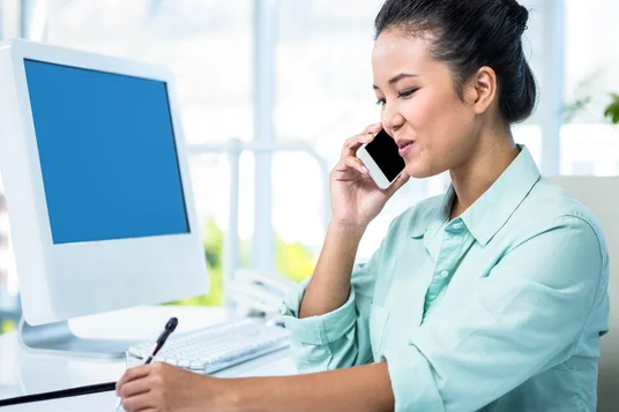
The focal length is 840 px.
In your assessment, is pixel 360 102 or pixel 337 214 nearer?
pixel 337 214

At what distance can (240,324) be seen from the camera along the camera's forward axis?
4.95 ft

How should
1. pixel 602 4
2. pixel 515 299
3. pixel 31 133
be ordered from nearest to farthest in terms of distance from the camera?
pixel 515 299, pixel 31 133, pixel 602 4

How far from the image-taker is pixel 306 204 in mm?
4286

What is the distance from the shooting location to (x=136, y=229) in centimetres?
144

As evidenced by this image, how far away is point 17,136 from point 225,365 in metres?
0.45

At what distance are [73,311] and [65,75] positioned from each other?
1.23 feet

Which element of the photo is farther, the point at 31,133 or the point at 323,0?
the point at 323,0

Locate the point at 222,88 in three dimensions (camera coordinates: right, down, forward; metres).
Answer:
(-0.45, -0.61, 4.31)

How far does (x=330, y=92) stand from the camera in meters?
4.26

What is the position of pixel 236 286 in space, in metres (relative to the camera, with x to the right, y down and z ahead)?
(-0.16, 0.17, 1.80)

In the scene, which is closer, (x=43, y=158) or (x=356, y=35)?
(x=43, y=158)

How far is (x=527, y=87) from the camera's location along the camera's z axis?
3.91ft

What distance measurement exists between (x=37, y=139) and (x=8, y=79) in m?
0.10

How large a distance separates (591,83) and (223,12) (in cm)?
186

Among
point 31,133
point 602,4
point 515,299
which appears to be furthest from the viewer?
point 602,4

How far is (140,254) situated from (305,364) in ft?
1.21

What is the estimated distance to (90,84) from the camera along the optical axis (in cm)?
139

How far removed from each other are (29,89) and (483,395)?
80 centimetres

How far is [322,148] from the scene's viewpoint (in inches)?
168

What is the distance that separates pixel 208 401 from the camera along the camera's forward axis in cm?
90

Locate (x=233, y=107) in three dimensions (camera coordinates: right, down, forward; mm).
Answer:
(-389, -505, 4310)

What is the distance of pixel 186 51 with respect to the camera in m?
4.35
